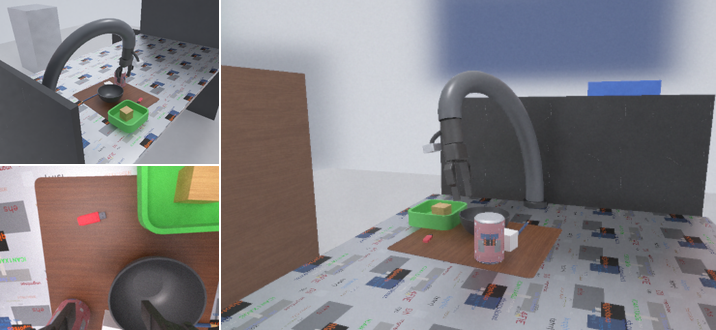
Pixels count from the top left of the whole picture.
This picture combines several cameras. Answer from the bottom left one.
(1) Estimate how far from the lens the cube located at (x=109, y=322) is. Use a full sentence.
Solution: The distance between the lens and the cube located at (x=109, y=322) is 25.5 centimetres.
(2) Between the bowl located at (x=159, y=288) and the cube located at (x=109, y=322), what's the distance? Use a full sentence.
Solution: From the bowl located at (x=159, y=288) to the cube located at (x=109, y=322) it is 12.0 centimetres.
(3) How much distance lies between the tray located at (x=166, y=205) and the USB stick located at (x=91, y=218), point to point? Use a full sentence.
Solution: The tray located at (x=166, y=205) and the USB stick located at (x=91, y=218) sit about 13.2 centimetres from each other.
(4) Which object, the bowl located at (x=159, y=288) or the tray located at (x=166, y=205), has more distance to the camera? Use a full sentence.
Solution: Comparing how far the bowl located at (x=159, y=288) and the tray located at (x=166, y=205) are from the camera, the farther is the bowl.
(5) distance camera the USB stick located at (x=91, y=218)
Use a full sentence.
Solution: Relative to the camera, the USB stick located at (x=91, y=218) sits at a depth of 23.1 centimetres.
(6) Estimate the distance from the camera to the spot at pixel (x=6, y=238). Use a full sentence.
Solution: The spot at pixel (x=6, y=238) has a depth from the camera of 26.3 centimetres.
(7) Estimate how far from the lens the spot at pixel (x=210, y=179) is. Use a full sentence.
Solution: The z-distance from the camera to the spot at pixel (x=210, y=179) is 16.6 centimetres.
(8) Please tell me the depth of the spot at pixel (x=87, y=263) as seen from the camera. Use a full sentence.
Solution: The estimated depth of the spot at pixel (x=87, y=263) from the camera is 26.2 centimetres.
